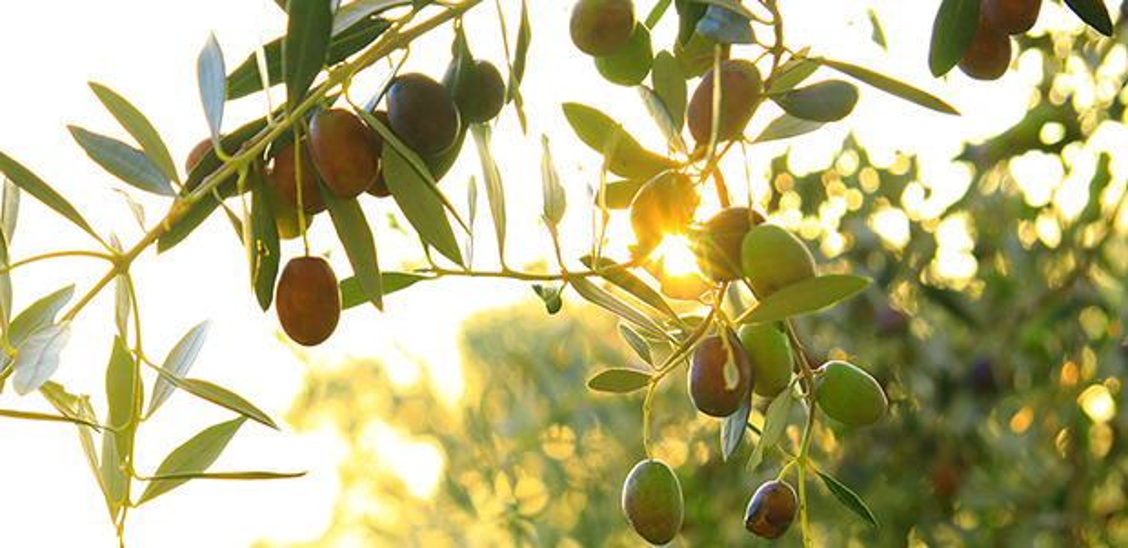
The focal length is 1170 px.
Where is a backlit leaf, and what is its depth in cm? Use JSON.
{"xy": [492, 184], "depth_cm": 30.4}
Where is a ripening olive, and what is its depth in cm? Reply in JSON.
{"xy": [342, 152], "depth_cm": 27.1}
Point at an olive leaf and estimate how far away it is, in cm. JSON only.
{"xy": [191, 457], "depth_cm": 31.7}
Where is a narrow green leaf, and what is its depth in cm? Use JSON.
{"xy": [335, 53], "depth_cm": 29.7}
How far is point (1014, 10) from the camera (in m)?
0.305
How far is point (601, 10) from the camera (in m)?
0.303
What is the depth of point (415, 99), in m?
0.285
